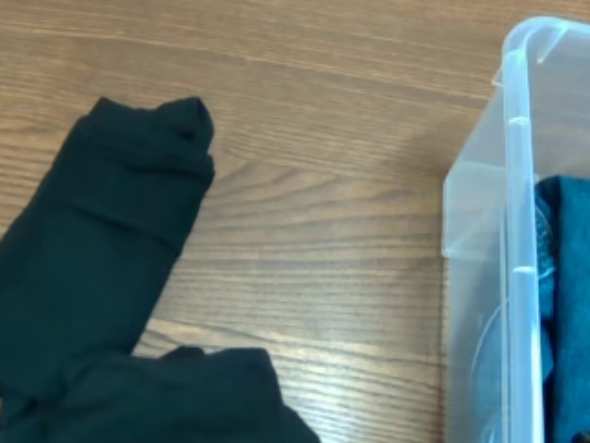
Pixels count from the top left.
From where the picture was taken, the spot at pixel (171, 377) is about 31.8 centimeters away.
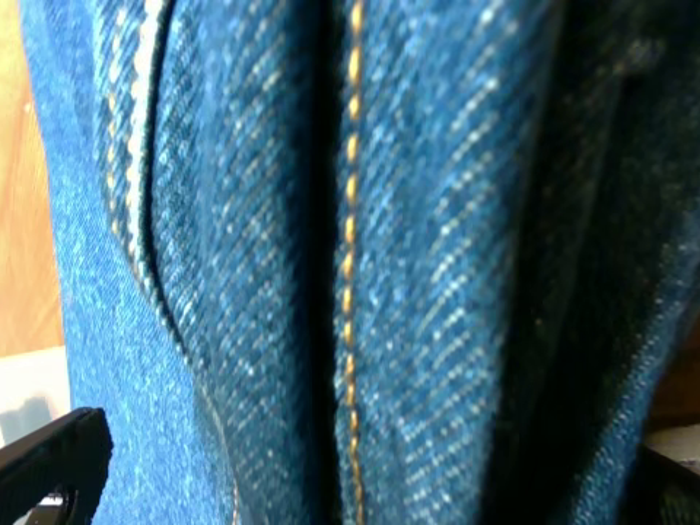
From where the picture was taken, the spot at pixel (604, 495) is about 7.2 centimeters away.
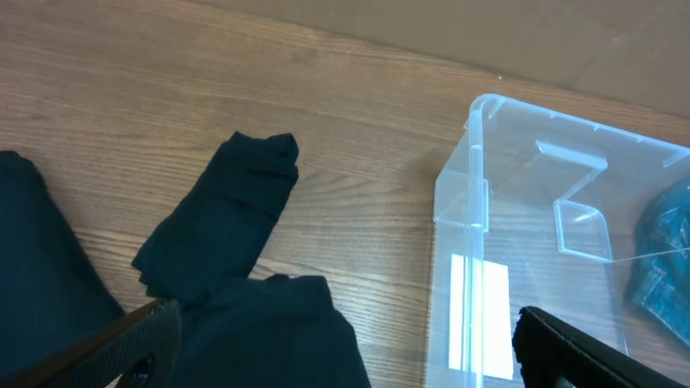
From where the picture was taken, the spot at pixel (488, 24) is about 51.8 centimeters away.
